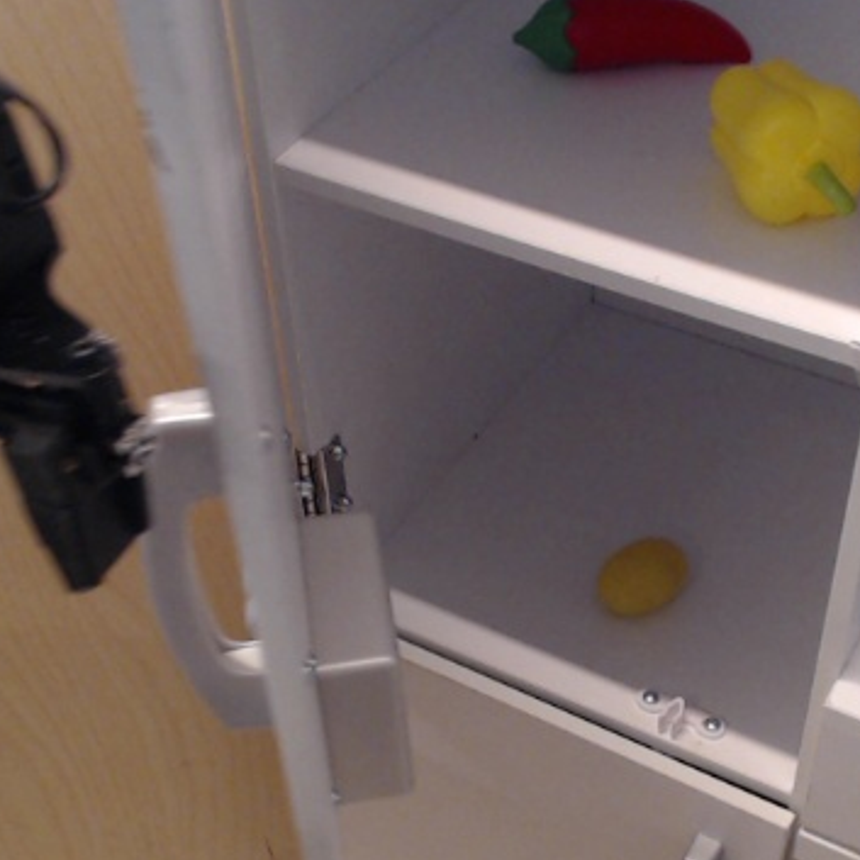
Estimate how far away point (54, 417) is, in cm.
31.4
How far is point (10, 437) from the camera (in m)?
0.31
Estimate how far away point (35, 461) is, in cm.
31.5
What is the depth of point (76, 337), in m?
0.31
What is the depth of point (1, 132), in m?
0.31
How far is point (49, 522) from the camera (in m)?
0.33
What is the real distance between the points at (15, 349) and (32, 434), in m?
0.02
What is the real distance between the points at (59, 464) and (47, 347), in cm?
2.5
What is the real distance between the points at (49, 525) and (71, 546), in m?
0.007
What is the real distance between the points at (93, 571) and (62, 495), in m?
0.03
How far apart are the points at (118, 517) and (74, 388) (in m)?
0.05
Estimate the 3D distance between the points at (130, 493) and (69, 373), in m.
0.06
